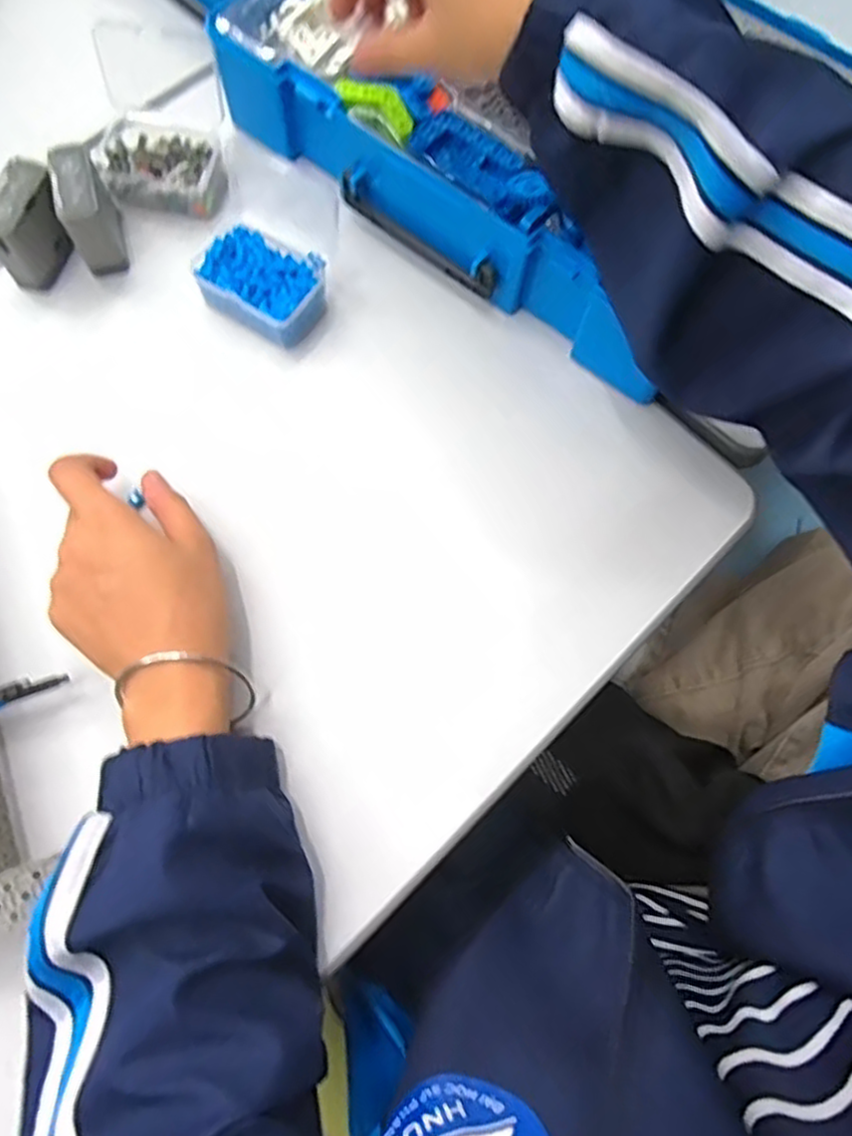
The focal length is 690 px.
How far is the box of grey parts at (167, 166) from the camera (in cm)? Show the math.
Endpoints: (92, 150), (227, 189)
True size ~ 9.4 cm
Apparent size = sqrt((227 - 92)**2 + (189 - 150)**2) = 141 px
Depth = focal length * true size / apparent size = 690 * 9.4 / 141 = 46.0 cm
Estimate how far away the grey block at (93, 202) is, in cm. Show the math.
Endpoints: (54, 147), (119, 273)
True size ~ 8.9 cm
Apparent size = sqrt((119 - 54)**2 + (273 - 147)**2) = 142 px
Depth = focal length * true size / apparent size = 690 * 8.9 / 142 = 43.2 cm
